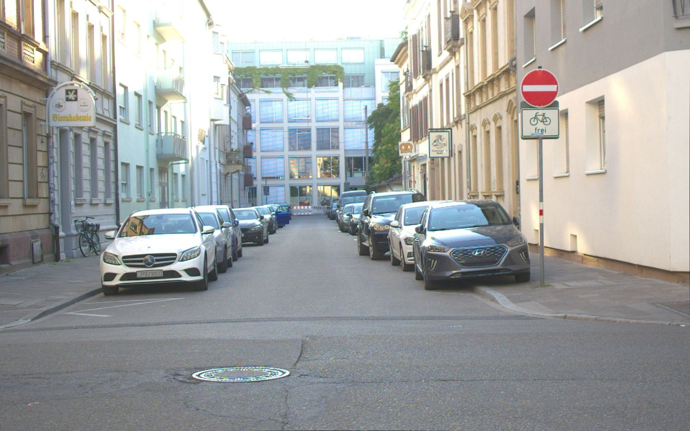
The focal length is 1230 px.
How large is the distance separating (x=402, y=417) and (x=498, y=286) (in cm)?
1253

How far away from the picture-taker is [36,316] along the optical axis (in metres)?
17.4

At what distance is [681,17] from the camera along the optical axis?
17.8 m

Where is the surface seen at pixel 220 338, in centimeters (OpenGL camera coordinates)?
(-129, -134, -1295)

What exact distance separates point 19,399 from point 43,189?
21.0 meters

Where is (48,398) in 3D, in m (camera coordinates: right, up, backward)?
(-2.16, -1.36, -9.02)

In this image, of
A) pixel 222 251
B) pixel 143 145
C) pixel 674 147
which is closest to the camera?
pixel 674 147

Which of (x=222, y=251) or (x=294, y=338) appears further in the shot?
(x=222, y=251)

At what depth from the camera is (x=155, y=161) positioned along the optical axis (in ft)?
158

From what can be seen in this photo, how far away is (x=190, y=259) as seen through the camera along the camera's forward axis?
20928mm

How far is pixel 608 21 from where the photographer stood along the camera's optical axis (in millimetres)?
23223

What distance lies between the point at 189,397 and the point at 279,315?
23.4 ft

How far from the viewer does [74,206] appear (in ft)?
108

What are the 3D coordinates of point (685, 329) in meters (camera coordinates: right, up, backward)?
(3.86, -1.32, -13.85)

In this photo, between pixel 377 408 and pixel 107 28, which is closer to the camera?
pixel 377 408

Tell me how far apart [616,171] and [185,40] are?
36968 millimetres

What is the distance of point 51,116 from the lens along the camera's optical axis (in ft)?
98.7

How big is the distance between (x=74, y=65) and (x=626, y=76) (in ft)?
52.6

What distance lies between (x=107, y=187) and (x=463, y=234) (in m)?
19.9

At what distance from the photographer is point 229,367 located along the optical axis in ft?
34.6

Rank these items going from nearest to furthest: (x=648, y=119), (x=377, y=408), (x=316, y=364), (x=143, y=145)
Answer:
(x=377, y=408) < (x=316, y=364) < (x=648, y=119) < (x=143, y=145)

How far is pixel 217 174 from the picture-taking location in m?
72.6

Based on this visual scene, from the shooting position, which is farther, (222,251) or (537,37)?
(537,37)
